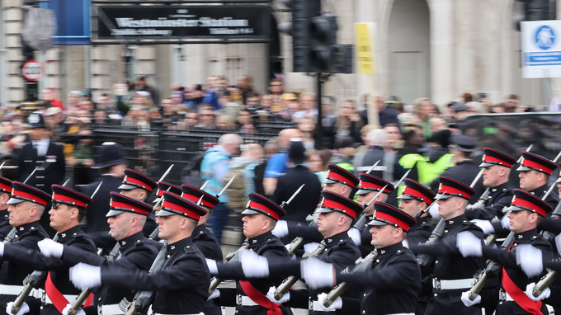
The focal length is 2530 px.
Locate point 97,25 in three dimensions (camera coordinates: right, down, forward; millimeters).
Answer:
(-2399, -1728, 33150)

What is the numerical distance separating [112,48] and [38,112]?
29.7m

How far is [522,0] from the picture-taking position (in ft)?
89.8

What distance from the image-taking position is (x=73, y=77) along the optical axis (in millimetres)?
64731

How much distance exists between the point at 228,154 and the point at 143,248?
12.2 metres

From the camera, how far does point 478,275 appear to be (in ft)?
54.5

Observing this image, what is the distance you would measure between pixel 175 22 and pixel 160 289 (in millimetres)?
18647

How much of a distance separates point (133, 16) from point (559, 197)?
15.4 meters

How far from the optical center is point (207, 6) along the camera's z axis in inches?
1251

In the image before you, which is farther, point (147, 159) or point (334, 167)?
point (147, 159)

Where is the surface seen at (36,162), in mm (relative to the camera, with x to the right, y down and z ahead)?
(-2538, 56, 26274)

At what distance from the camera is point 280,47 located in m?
52.3

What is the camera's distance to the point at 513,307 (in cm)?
1612

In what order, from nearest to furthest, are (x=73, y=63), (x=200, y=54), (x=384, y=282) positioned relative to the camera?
(x=384, y=282) < (x=200, y=54) < (x=73, y=63)

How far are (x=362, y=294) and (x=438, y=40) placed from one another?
2735 cm

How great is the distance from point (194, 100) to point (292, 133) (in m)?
13.6

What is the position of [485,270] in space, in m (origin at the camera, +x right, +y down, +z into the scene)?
(1.32, 0.73, 16.32)

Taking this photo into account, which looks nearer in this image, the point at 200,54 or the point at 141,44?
the point at 141,44

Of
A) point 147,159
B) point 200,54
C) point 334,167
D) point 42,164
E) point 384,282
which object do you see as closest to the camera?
point 384,282

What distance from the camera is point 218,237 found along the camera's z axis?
27.4 m

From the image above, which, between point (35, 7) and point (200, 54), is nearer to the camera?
point (35, 7)

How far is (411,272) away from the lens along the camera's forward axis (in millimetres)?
14304

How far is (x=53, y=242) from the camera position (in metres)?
15.1
